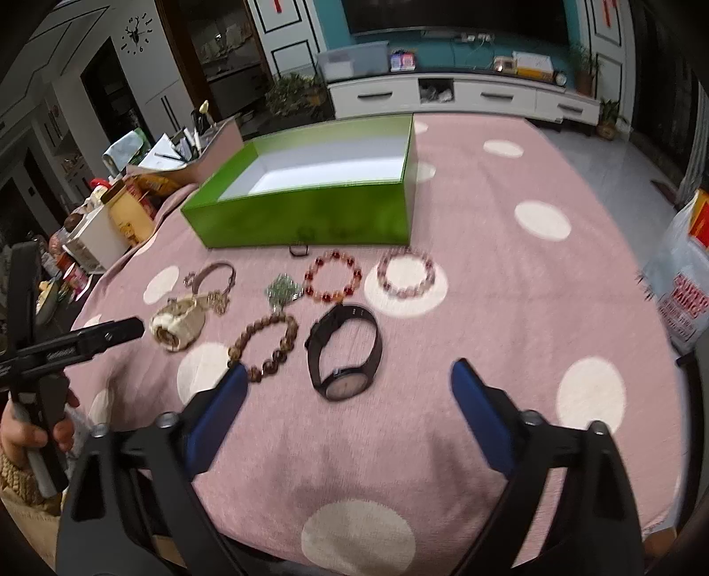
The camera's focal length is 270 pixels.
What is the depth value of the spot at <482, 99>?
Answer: 132.9 cm
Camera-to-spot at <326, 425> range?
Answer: 17.2 cm
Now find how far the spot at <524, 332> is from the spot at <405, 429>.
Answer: 11.6 cm
